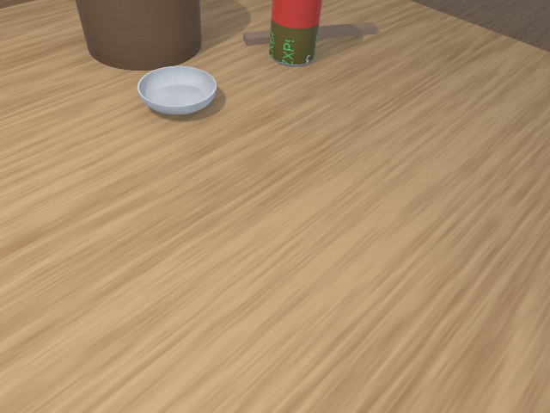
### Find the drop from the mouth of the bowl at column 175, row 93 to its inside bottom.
1.8 cm.

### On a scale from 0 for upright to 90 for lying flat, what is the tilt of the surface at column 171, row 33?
1°.

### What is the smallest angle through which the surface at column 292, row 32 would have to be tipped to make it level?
90°.

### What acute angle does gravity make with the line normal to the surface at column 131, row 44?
89°.

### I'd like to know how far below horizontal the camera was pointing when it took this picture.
45°.

